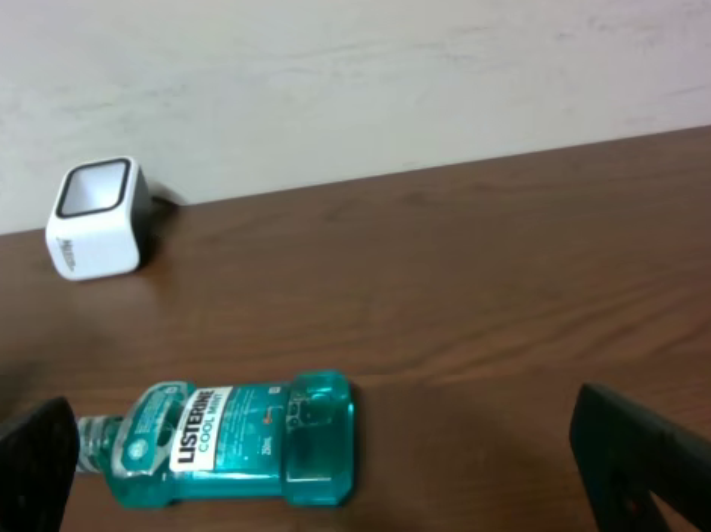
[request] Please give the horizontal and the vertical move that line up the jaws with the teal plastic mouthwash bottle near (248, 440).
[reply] 0.034 metres left, then 0.118 metres down
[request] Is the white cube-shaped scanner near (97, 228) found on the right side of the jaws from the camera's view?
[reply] no
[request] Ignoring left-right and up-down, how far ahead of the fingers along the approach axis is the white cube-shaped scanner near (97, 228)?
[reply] 0.363 metres
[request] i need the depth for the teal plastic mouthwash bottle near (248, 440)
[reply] 0.251 metres
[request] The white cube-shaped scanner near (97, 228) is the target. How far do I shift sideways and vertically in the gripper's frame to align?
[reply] 0.209 metres left, then 0.098 metres down
